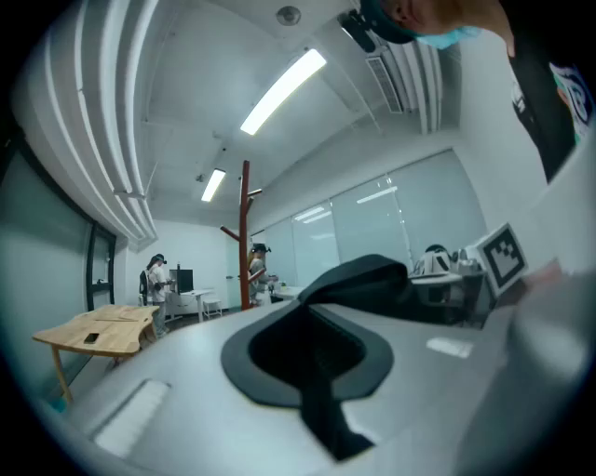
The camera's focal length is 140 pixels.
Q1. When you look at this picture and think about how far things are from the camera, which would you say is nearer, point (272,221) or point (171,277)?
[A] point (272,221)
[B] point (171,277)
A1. [B]

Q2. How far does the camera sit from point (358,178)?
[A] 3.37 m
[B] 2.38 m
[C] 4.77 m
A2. [B]

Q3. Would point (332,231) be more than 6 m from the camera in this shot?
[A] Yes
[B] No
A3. [B]

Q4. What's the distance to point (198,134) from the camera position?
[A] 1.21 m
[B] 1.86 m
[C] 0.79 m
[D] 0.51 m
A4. [B]

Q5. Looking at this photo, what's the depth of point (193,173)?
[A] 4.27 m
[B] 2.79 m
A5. [B]

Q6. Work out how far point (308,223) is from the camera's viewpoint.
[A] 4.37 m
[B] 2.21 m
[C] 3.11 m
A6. [C]

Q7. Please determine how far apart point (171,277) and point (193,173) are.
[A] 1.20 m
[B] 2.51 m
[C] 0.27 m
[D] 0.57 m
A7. [B]

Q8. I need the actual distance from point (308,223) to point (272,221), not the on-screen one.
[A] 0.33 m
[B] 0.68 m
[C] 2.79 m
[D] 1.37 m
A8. [D]

